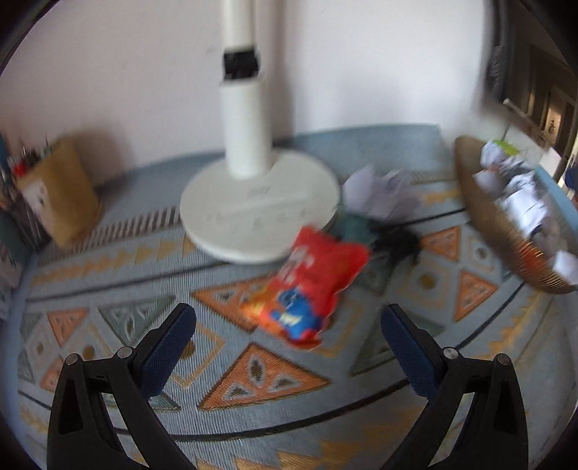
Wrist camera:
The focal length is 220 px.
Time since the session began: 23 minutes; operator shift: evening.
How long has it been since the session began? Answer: It has been 23 minutes since the session began.
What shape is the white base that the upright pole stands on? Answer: The white base is a flat, round disc.
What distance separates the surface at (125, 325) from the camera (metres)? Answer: 0.140 m
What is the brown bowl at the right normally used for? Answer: Holding food or small items
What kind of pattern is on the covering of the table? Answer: It has a geometric pattern with orange and grey-green triangles, plus lines and small diamonds.
